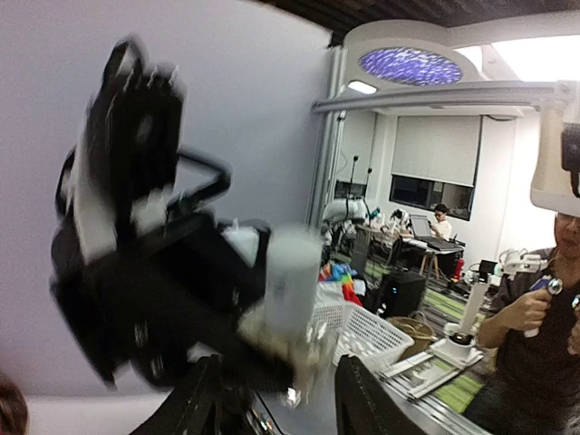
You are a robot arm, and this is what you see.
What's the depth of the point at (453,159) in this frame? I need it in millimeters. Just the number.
4582

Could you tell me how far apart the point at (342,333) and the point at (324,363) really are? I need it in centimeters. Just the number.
111.3

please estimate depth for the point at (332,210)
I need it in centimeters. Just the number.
210.1

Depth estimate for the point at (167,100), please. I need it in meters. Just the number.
0.106

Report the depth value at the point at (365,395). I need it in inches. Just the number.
2.6

